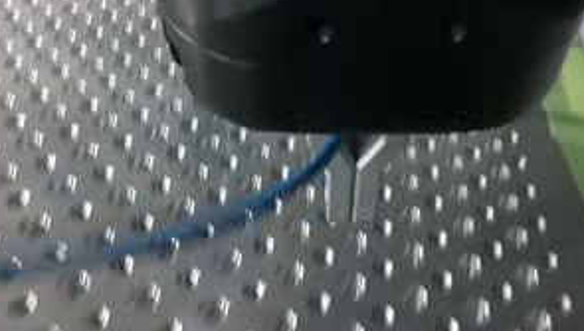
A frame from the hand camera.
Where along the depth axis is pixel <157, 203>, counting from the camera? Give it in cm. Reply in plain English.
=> Looking through the camera, pixel <157, 203> is about 20.5 cm away.
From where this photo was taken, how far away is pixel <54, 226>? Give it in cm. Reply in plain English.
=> The depth of pixel <54, 226> is 18.9 cm.
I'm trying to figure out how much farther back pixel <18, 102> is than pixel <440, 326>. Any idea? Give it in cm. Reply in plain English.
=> The extra depth of pixel <18, 102> over pixel <440, 326> is 5.8 cm.
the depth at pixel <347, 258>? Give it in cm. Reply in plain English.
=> Pixel <347, 258> is at a depth of 19.7 cm.
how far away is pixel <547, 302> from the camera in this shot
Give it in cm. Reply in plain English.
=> The camera sees pixel <547, 302> at a depth of 19.5 cm.
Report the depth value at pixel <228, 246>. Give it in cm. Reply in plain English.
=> Relative to the camera, pixel <228, 246> sits at a depth of 19.3 cm.
